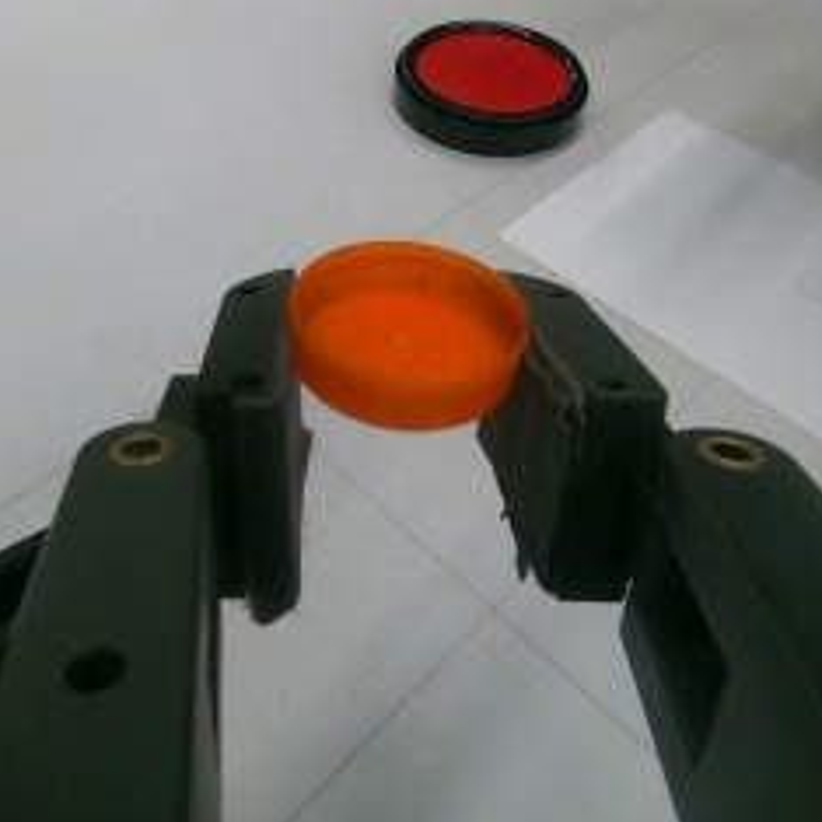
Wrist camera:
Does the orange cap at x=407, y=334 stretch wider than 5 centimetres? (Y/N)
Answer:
N
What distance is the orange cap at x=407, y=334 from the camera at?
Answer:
10.6 centimetres
